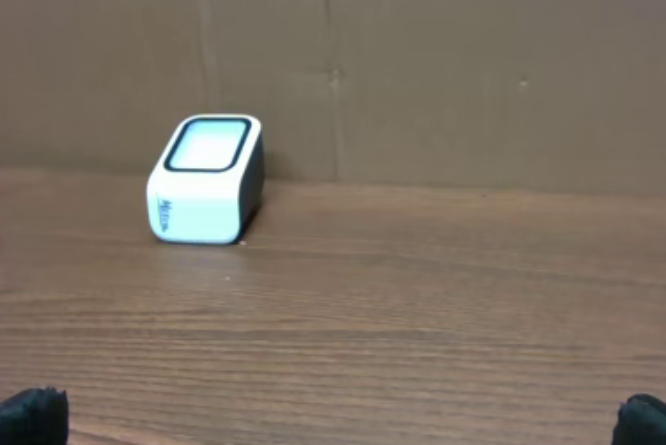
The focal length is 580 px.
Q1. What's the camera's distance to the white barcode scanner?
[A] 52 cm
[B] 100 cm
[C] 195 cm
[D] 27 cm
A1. A

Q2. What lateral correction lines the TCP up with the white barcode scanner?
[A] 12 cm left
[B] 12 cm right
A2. A

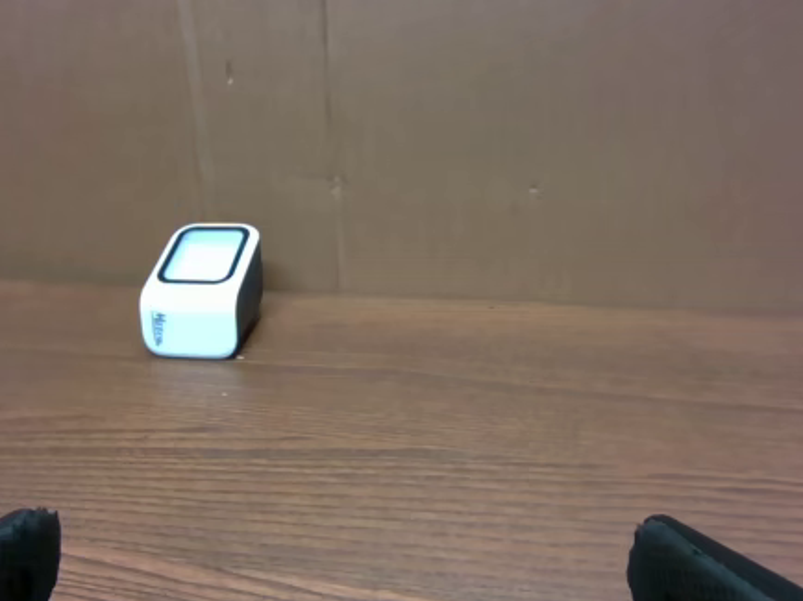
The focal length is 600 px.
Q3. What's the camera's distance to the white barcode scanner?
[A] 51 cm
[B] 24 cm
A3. A

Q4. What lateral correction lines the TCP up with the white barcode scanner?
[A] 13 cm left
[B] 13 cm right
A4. A

